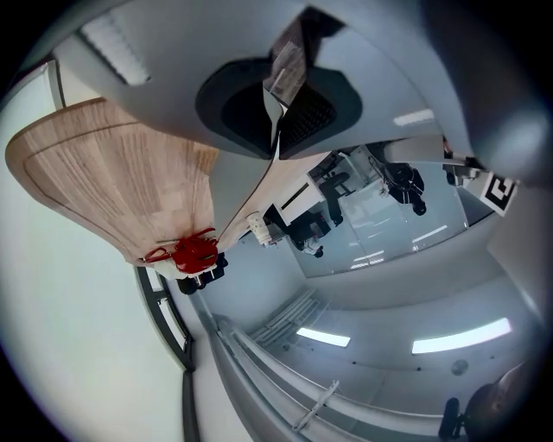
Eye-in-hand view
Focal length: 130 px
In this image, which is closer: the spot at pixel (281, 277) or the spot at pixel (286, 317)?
the spot at pixel (286, 317)
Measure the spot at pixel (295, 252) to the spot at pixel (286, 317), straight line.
around 1.99 meters
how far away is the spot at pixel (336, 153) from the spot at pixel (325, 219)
around 1.53 meters
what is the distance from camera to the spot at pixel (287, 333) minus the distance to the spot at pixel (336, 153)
around 0.71 meters
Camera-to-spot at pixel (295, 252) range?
around 4.22 meters
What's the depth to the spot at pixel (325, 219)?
around 2.99 meters
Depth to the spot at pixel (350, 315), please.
around 2.55 meters
